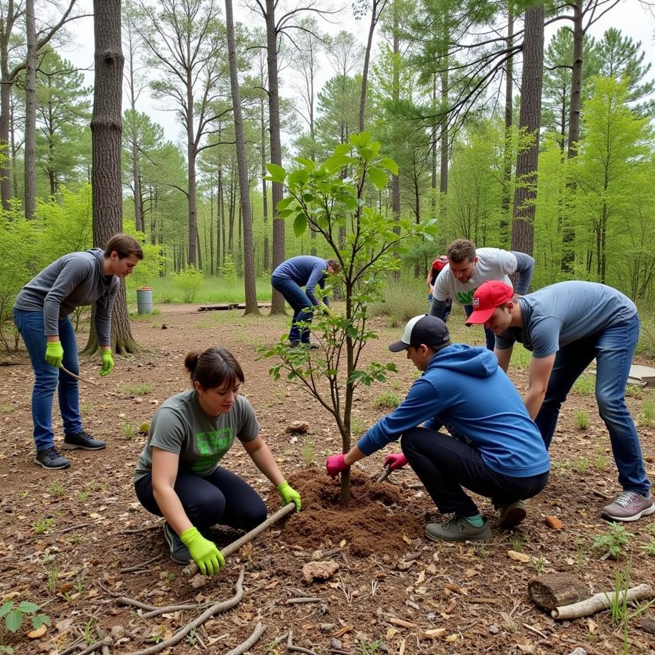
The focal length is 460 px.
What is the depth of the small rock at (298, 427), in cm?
391.2
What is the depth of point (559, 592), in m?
1.72
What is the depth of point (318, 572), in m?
1.94
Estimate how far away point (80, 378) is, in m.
3.46
